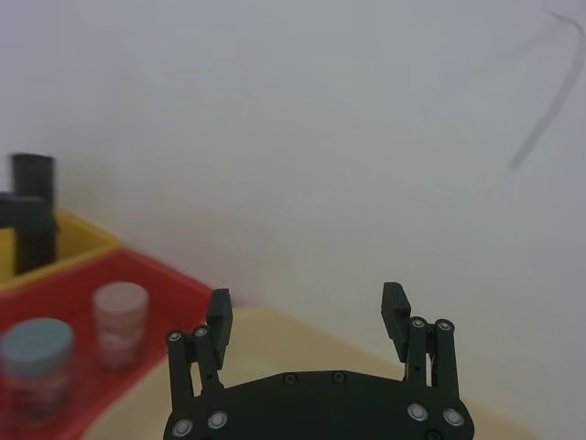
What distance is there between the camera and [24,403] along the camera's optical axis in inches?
11.26

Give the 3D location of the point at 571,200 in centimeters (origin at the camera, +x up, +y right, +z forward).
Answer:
(1.5, 21.3, 27.4)

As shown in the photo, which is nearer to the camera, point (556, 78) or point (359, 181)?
point (556, 78)

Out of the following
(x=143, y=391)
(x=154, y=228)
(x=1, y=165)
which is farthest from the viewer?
(x=1, y=165)

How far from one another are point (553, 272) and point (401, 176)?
0.146m

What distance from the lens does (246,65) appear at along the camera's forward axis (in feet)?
1.162

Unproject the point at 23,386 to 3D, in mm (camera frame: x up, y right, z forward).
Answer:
(-131, -213, 280)

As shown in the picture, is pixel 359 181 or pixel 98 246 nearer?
pixel 359 181

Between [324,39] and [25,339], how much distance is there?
1.150 ft

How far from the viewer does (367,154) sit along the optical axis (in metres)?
0.331

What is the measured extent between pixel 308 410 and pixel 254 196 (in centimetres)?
30.6

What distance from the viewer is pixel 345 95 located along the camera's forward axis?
323mm

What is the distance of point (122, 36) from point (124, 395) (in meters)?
0.372

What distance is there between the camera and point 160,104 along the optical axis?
0.408 meters

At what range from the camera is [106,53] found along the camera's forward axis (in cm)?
41.9

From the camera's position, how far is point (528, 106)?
26.7 centimetres

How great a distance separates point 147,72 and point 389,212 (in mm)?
307

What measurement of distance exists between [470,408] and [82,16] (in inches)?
23.44

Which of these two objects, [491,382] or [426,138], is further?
[491,382]

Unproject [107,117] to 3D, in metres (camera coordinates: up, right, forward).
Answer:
(0.127, -0.233, 0.445)

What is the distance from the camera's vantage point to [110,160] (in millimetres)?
462

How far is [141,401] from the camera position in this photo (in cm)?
29.5

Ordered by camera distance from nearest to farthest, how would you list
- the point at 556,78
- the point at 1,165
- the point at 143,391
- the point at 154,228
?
the point at 556,78, the point at 143,391, the point at 154,228, the point at 1,165
